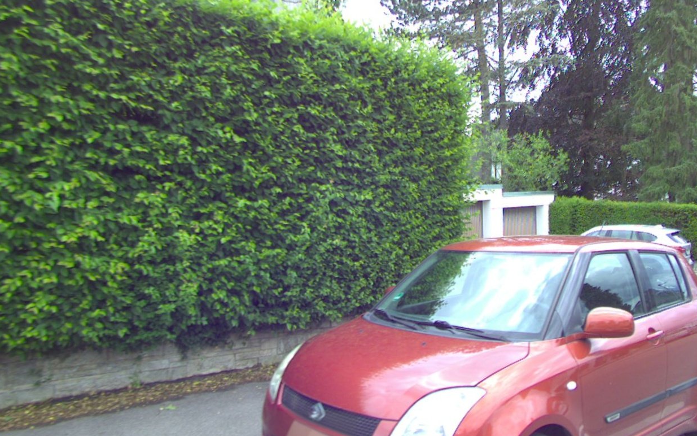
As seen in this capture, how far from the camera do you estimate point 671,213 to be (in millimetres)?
17955

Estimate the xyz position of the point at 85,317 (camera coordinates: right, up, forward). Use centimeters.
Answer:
(-200, -73, 418)

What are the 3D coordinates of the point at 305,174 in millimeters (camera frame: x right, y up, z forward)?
(-433, 419, 5570)

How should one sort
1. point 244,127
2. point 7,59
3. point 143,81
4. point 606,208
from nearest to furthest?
point 7,59
point 143,81
point 244,127
point 606,208

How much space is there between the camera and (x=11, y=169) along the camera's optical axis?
387 centimetres

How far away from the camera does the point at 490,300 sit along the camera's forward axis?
4.50 meters

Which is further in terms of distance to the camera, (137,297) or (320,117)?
(320,117)

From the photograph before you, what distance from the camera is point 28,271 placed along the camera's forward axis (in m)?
3.93

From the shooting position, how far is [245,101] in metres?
5.00

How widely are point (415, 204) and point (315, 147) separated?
64.7 inches

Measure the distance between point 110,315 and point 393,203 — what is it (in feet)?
10.8

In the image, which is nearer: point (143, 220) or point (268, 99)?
point (143, 220)

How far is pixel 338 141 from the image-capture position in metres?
5.72

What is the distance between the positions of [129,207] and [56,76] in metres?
1.06

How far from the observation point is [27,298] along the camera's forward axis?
13.0 ft

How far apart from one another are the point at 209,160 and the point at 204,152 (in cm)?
9

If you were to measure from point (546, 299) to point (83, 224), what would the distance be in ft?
12.8

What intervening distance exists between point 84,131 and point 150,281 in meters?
1.26

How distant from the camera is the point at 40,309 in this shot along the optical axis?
13.1ft

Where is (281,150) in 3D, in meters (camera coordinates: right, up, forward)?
(-0.64, 0.61, 5.32)

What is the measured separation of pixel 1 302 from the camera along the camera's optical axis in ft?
12.8

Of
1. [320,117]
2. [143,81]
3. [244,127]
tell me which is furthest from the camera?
[320,117]

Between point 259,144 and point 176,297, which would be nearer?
point 176,297
